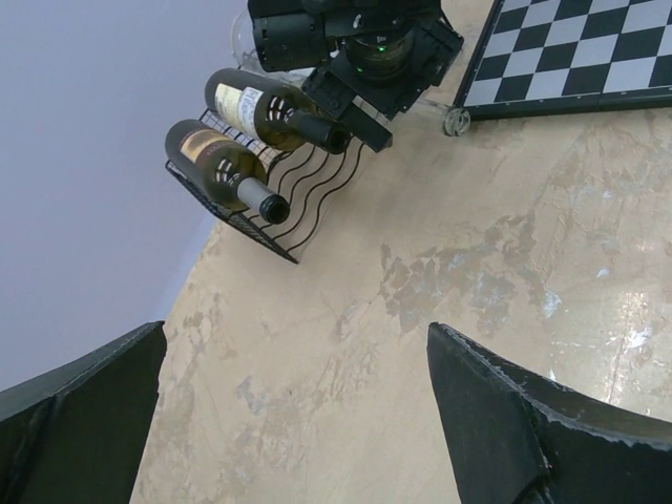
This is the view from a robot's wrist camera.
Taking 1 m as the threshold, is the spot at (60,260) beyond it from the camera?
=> no
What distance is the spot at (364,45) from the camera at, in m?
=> 0.355 m
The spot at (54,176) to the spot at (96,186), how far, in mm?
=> 57 mm
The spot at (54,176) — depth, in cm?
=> 62.7 cm
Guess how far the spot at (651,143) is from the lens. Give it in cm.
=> 40.8 cm
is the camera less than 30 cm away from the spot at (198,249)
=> no
